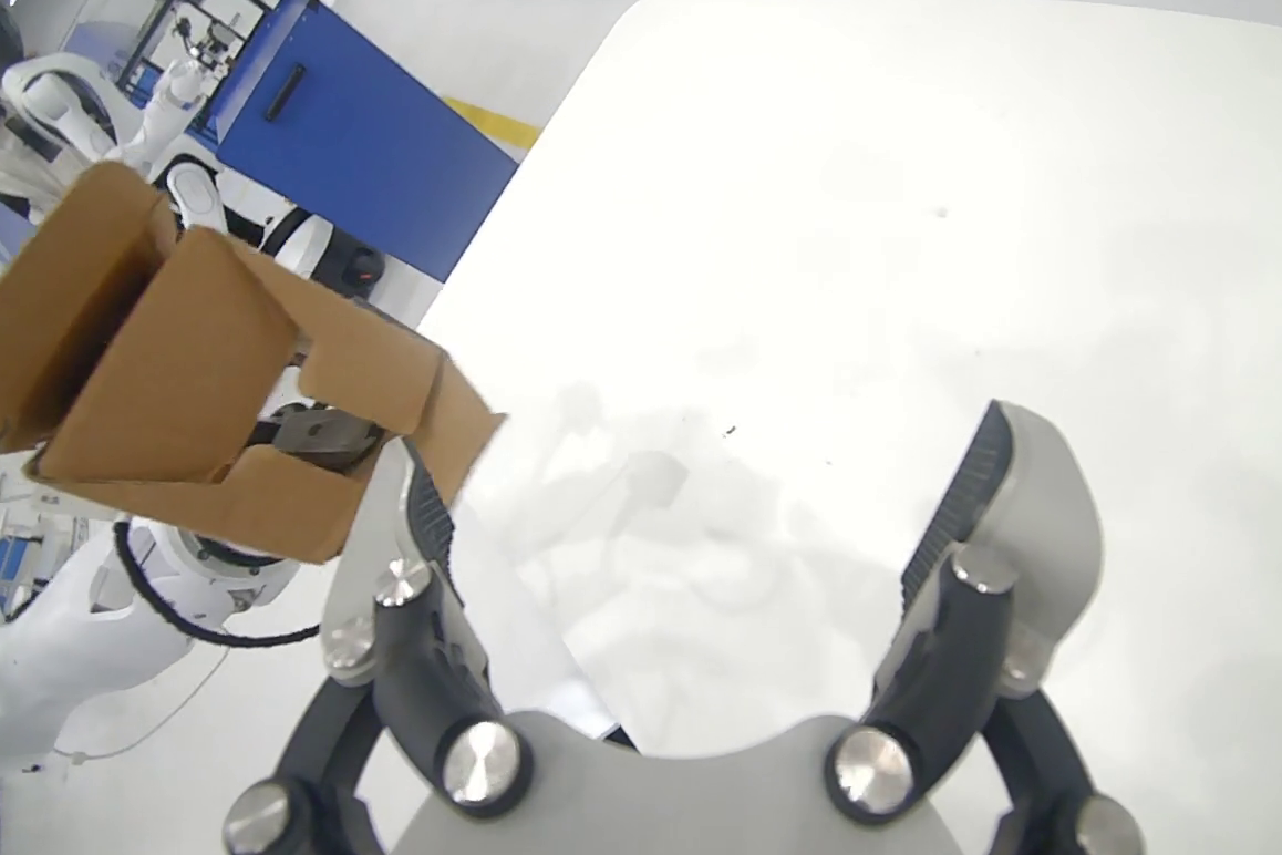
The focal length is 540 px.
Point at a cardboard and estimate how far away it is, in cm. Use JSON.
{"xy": [131, 352], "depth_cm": 13.0}
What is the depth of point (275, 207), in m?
2.193
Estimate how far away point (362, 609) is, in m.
0.082
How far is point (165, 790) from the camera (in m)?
2.006
